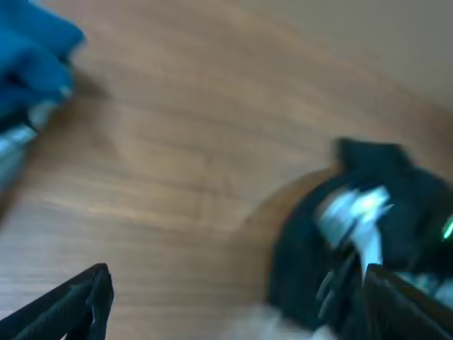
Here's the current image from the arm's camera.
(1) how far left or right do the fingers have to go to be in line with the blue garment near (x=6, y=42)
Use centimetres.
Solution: 14.2cm to the left.
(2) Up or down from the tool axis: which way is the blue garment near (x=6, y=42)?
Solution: Shift up.
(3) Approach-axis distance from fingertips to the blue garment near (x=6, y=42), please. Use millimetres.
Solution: Around 129mm forward.
